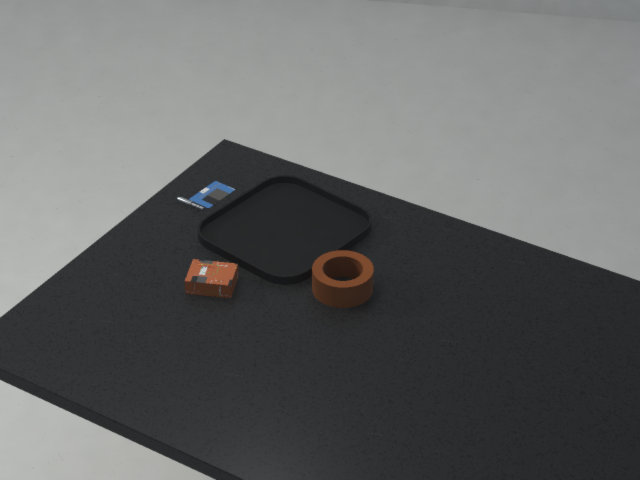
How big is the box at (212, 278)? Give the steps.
Physical size ≈ 9.4 cm
Edges: (186, 276), (236, 281)
Apparent size = √((236 − 186)² + (281 − 276)²) = 50 px
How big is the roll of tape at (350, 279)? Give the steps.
Physical size ≈ 11.1 cm
Edges: (312, 279), (372, 279)
Apparent size = 372 − 312 = 60 px
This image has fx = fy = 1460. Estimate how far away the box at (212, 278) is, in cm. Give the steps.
Distance from the camera = focal length × physical size ÷ apparent size = 1460 × 9.4 ÷ 50 = 274.5 cm
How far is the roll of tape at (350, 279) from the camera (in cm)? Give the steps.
Distance from the camera = focal length × physical size ÷ apparent size = 1460 × 11.1 ÷ 60 = 270.1 cm
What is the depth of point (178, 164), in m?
4.76
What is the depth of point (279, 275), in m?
2.76
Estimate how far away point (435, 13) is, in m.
5.62
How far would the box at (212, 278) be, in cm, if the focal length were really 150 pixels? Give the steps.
Distance from the camera = focal length × physical size ÷ apparent size = 150 × 9.4 ÷ 50 = 28.2 cm
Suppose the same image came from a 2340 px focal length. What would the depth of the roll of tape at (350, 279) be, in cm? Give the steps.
Distance from the camera = focal length × physical size ÷ apparent size = 2340 × 11.1 ÷ 60 = 432.9 cm
